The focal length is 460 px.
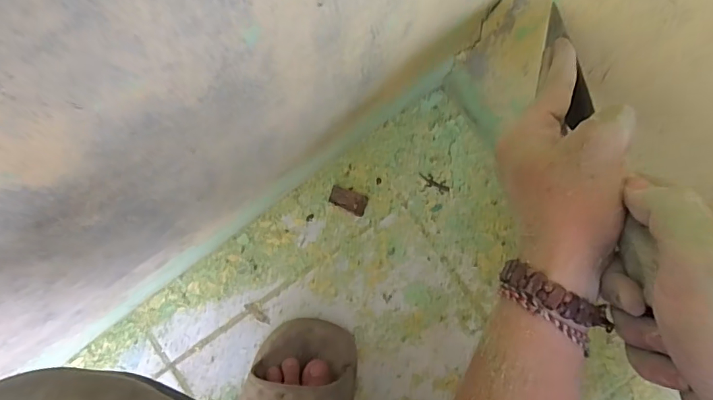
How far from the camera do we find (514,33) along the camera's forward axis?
1.193 ft

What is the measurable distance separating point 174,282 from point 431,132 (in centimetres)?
32.5

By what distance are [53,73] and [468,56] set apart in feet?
1.28

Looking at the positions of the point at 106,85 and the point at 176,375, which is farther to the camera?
the point at 176,375

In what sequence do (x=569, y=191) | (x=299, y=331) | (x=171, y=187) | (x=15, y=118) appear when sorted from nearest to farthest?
(x=15, y=118), (x=569, y=191), (x=171, y=187), (x=299, y=331)

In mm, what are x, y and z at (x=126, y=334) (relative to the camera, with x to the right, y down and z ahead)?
(-241, 141, 476)

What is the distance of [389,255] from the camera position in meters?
0.50

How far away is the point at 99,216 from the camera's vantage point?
0.703 ft

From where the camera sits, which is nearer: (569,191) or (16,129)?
(16,129)

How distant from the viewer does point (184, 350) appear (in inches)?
18.90

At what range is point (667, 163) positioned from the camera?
12.25 inches

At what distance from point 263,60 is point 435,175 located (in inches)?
14.01

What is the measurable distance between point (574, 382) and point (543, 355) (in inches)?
0.92

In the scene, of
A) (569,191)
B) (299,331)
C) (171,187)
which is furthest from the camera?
(299,331)

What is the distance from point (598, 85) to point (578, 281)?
164 mm

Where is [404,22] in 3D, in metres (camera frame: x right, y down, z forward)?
(0.028, -0.102, 0.265)

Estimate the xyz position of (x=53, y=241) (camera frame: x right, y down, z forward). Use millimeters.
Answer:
(-137, 19, 205)

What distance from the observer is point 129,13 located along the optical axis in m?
0.11

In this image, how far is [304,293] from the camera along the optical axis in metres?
0.49

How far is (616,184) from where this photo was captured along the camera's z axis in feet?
0.71

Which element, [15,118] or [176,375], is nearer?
[15,118]

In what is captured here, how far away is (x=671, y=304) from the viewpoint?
0.18m

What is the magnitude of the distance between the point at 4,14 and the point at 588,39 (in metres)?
0.31
